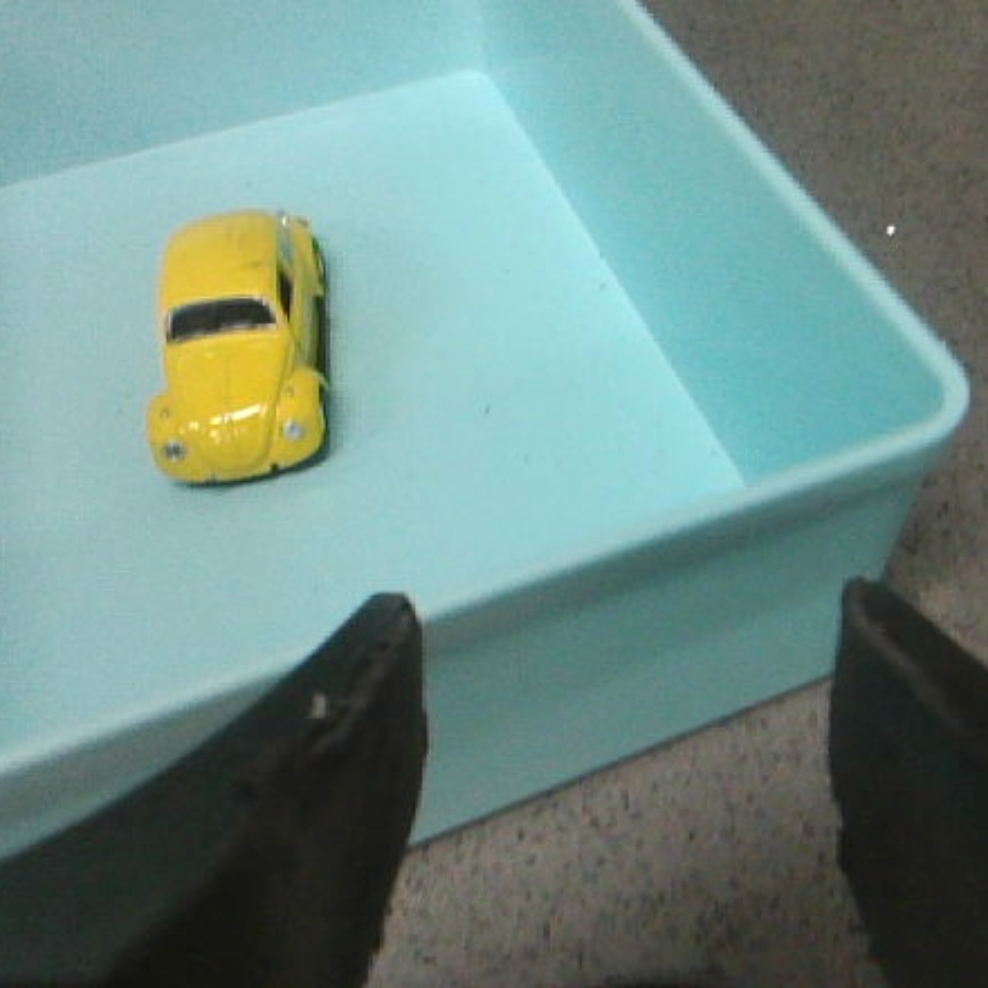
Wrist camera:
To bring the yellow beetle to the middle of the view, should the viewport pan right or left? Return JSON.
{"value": "left"}
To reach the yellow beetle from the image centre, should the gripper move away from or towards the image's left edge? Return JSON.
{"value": "towards"}
